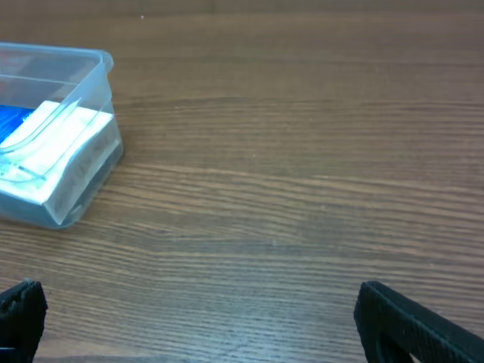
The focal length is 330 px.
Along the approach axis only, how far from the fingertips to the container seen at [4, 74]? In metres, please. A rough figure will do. The container seen at [4, 74] is 0.26 metres ahead.
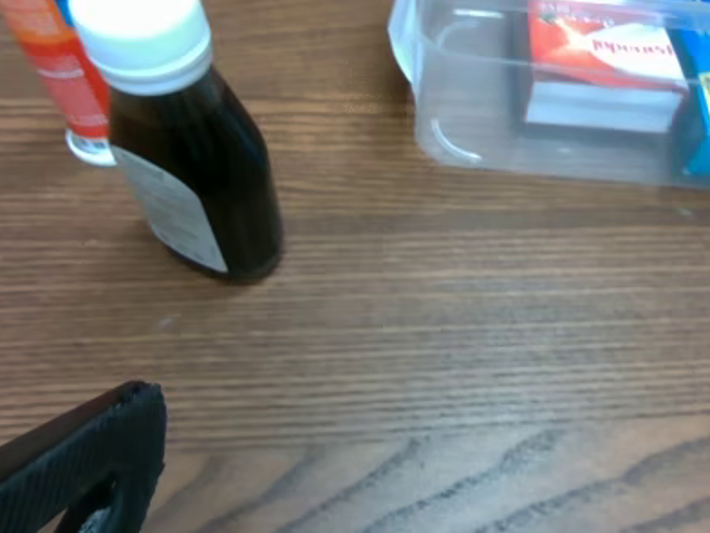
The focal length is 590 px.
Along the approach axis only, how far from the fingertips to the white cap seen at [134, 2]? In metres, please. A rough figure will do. The white cap seen at [134, 2] is 0.08 metres ahead.
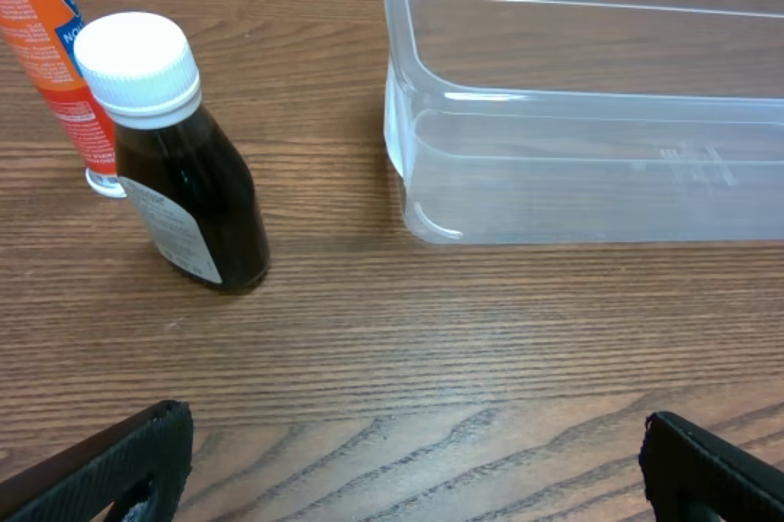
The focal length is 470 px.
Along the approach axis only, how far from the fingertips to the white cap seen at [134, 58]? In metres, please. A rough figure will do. The white cap seen at [134, 58] is 0.07 metres ahead.
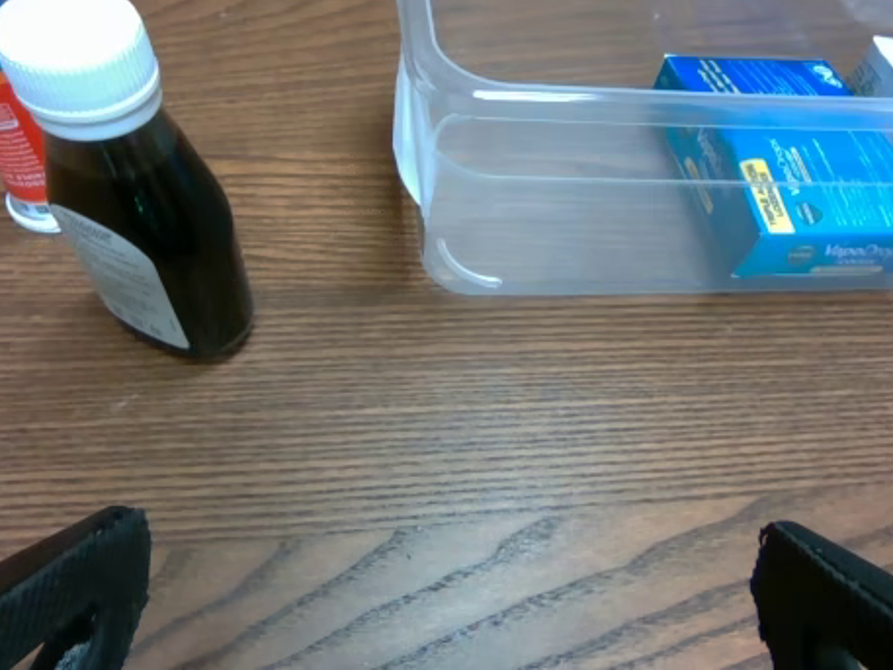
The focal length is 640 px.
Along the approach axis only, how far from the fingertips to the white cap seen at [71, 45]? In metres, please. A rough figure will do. The white cap seen at [71, 45] is 0.07 metres ahead.
